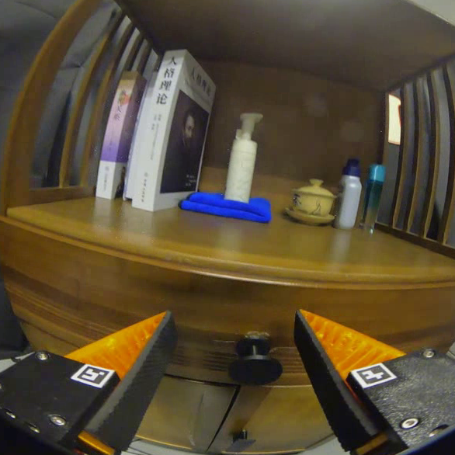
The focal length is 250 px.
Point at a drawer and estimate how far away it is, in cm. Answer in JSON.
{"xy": [227, 307], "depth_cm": 17.4}
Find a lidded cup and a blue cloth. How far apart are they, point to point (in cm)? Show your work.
Lidded cup: at (312, 200), depth ≈ 39.7 cm
Blue cloth: at (227, 206), depth ≈ 37.8 cm
Gap across the image ≈ 13.6 cm
Depth gap = 39.7 - 37.8 = 1.9 cm
Distance = √(gap across the image² + depth gap²) = √(13.6² + 1.9²) = 13.7 cm
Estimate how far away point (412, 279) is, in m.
0.182
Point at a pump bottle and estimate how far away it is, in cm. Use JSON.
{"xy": [243, 158], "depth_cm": 41.0}
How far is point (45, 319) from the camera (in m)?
0.178
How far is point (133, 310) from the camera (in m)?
0.176
